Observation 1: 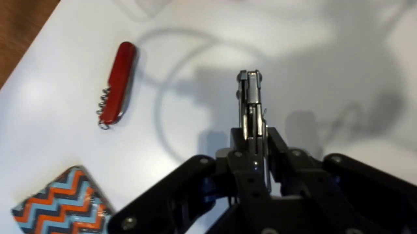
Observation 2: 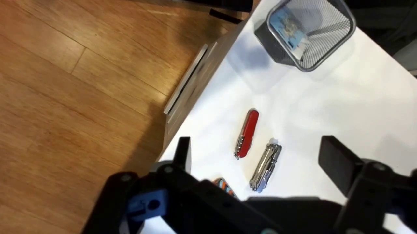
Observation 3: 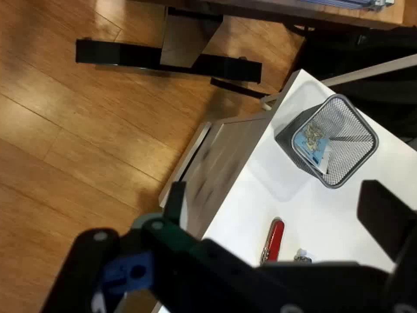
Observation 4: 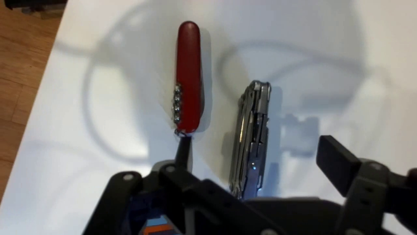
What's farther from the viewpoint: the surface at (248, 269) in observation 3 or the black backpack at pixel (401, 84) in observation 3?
The black backpack at pixel (401, 84) in observation 3

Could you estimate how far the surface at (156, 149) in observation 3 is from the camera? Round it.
1.32 m

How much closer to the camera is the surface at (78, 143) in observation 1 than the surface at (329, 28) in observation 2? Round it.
0.11 m

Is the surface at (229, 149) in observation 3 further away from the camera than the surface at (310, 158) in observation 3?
Yes

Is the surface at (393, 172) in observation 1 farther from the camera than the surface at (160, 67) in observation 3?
No

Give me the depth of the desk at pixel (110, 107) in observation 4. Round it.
0.20 m

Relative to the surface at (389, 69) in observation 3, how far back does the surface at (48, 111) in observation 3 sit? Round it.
0.40 m

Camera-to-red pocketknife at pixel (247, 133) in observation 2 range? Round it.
0.42 m

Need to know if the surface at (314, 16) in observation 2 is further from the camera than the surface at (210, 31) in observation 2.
No

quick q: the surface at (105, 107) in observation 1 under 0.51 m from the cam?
Yes

